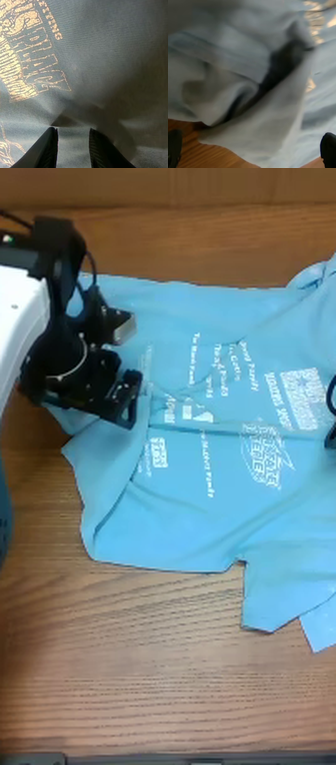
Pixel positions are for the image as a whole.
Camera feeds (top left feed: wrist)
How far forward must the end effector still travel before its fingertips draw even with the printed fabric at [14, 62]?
13 mm.
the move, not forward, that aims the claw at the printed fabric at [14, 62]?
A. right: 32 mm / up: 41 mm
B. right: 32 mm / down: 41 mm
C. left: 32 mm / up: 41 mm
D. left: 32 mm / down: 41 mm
C
